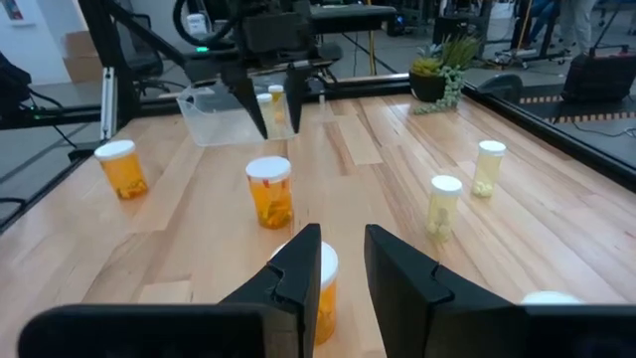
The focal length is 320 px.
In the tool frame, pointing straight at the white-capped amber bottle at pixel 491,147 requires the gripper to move down.
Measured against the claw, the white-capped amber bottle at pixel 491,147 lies right.
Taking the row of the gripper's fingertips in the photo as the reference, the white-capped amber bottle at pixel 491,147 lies above it.
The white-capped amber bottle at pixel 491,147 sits 345 mm from the camera.
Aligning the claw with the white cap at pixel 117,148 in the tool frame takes 255 mm left and 44 mm down.
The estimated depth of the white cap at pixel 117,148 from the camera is 390 mm.
